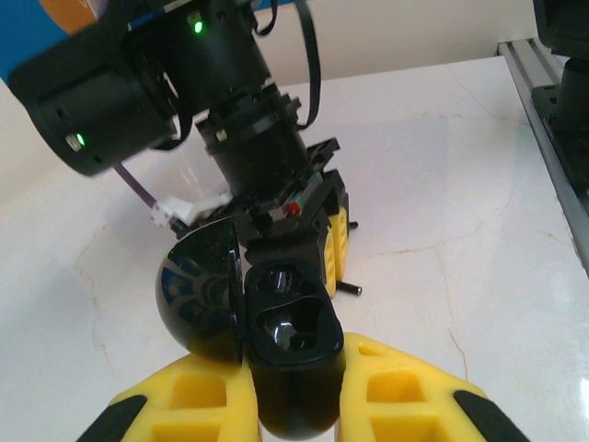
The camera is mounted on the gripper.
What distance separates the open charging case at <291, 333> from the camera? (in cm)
Roughly 8.2 cm.

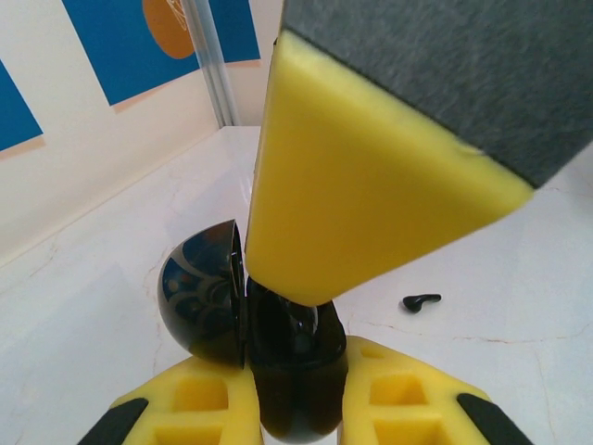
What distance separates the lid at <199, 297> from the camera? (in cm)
Roughly 6.7 cm.

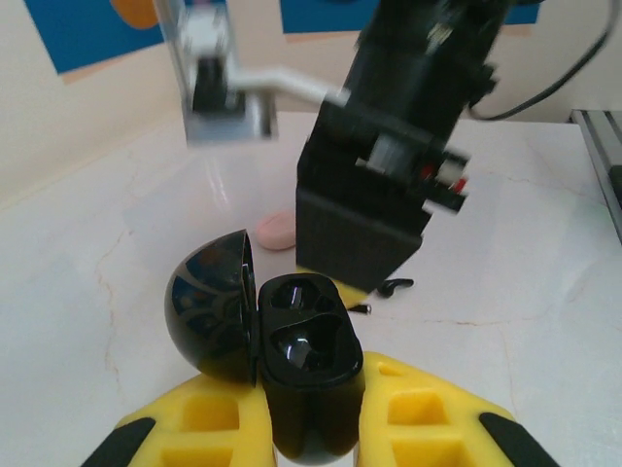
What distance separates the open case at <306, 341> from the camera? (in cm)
Roughly 8.4 cm.

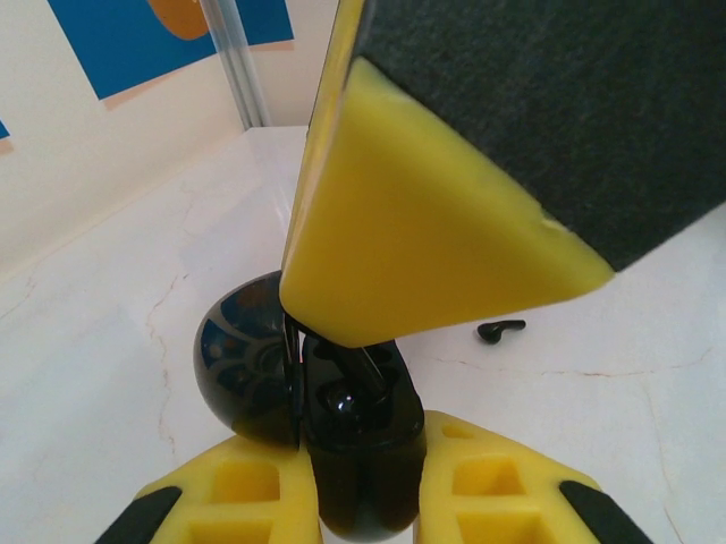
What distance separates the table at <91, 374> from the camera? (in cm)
Roughly 34.2 cm.

